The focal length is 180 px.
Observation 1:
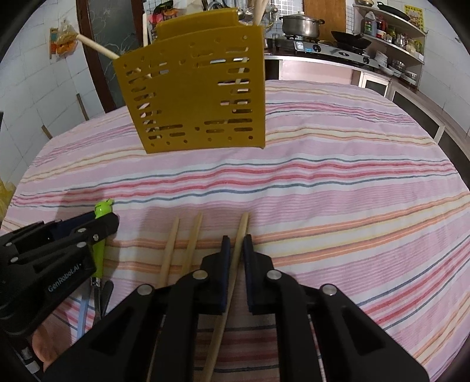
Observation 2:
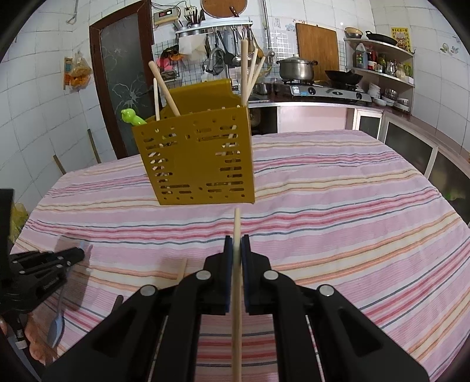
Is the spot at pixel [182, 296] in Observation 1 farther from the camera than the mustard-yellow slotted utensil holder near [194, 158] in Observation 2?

No

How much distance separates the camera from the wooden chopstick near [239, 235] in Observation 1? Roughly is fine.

Roughly 13 cm

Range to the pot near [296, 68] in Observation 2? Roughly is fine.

Roughly 92 cm

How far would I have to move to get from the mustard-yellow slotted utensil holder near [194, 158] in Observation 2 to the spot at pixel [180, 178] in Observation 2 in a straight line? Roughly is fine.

Roughly 4 cm

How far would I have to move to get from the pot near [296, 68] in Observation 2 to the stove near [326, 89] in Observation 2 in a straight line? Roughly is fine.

Roughly 24 cm

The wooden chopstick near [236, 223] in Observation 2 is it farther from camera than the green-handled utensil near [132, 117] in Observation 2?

No

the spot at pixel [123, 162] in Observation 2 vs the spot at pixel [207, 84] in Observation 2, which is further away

The spot at pixel [123, 162] in Observation 2

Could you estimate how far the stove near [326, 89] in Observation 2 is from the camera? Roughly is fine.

Roughly 93 cm

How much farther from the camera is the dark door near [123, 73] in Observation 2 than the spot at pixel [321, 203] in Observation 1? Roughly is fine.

97 cm

